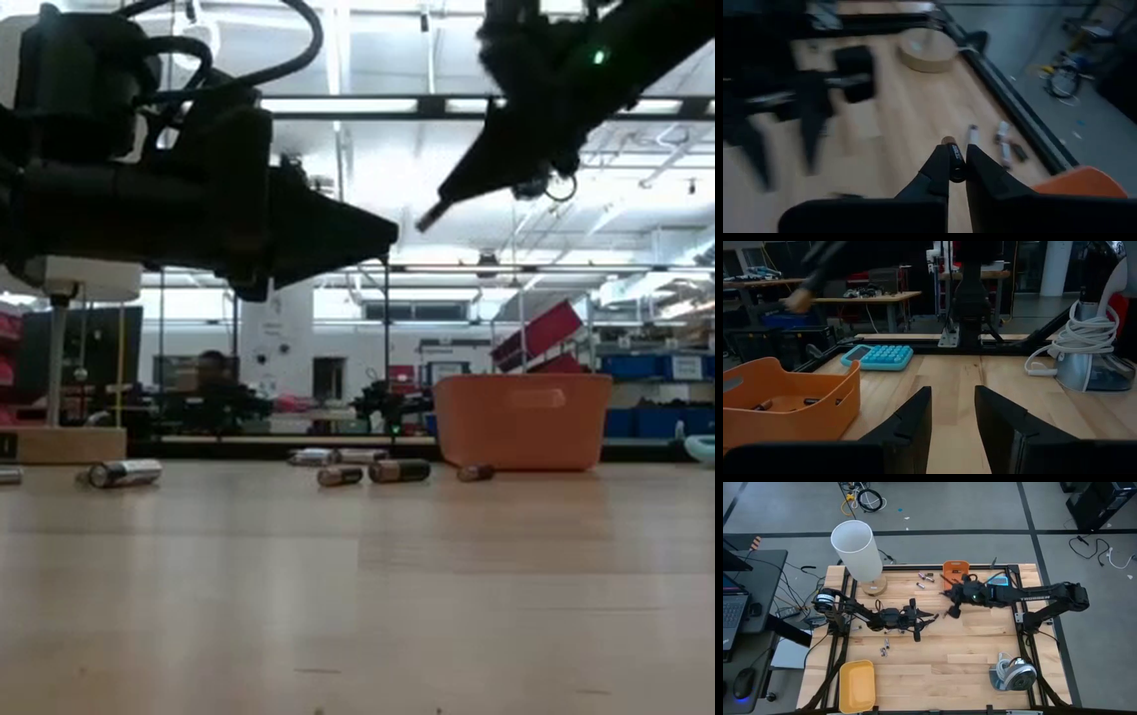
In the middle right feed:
side offset from the jaws to the blue calculator near (x=878, y=357) - 13 cm left
gripper aim correction toward the orange bin near (x=794, y=402) - 25 cm left, then 14 cm down
forward gripper travel left to the blue calculator near (x=878, y=357) - 36 cm
end effector to the orange bin near (x=794, y=402) axial - 22 cm
